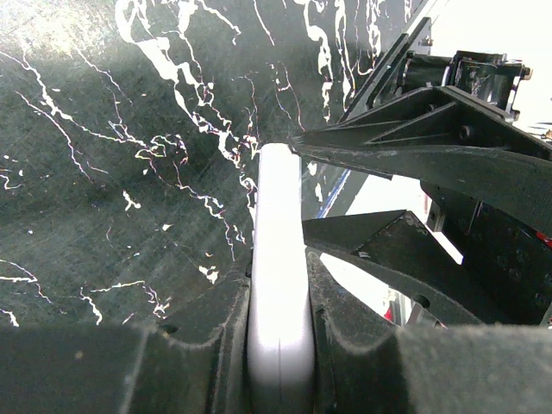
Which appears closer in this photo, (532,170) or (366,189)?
(532,170)

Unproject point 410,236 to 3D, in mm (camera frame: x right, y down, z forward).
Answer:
(75, 17, 205)

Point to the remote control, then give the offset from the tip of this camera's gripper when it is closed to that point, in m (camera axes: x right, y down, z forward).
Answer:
(279, 224), offset (-0.001, -0.013, -0.023)

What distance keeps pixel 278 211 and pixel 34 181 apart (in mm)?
124

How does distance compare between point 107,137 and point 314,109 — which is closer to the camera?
point 107,137

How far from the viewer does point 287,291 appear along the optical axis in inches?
3.93

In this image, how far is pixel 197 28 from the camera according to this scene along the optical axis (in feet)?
0.745

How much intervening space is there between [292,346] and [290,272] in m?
0.024

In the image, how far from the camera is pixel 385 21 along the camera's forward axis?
43.2 centimetres

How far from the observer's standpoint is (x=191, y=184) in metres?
0.259

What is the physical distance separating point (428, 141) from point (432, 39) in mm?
483

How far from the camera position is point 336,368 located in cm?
6.9

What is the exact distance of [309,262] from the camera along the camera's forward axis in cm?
12.9

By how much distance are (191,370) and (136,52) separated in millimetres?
195

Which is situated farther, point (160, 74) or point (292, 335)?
point (160, 74)

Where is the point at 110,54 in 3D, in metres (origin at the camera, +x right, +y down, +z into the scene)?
(-0.083, -0.077, 0.190)

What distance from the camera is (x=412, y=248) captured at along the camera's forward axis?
0.196 metres

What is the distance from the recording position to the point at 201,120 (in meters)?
0.250
